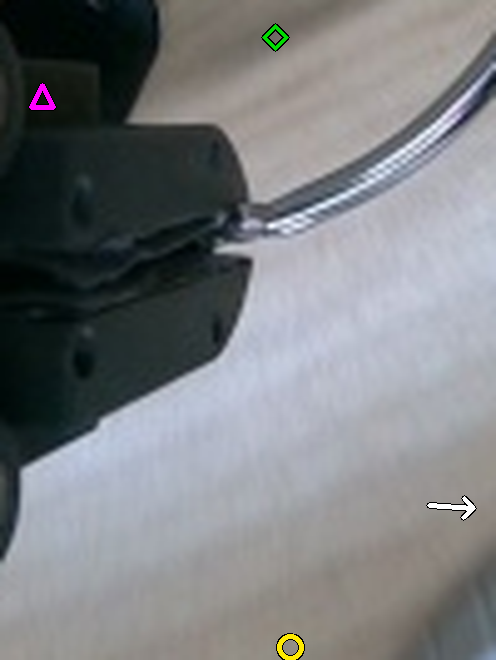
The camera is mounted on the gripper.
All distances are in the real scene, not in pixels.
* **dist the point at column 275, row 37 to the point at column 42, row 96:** 60 mm
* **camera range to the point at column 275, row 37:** 139 mm
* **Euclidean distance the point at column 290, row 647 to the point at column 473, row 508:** 35 mm
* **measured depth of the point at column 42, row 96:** 86 mm
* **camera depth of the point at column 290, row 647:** 170 mm
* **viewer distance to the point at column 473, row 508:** 160 mm
